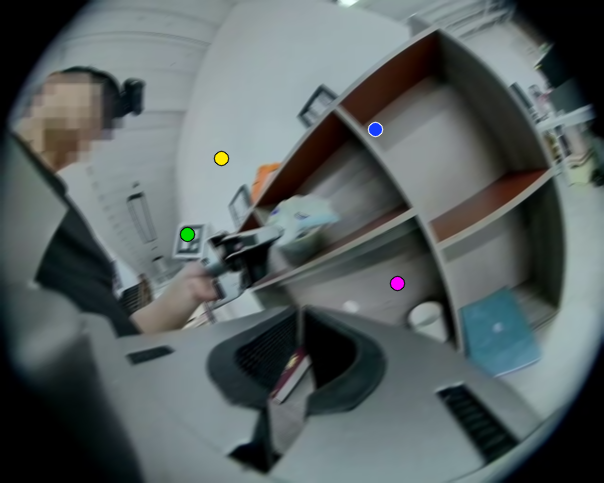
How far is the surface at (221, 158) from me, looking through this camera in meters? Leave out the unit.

0.644

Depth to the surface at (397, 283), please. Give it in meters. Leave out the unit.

0.338

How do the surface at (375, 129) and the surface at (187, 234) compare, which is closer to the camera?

surface at (187, 234)

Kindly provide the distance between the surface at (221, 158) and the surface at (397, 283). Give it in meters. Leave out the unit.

0.944

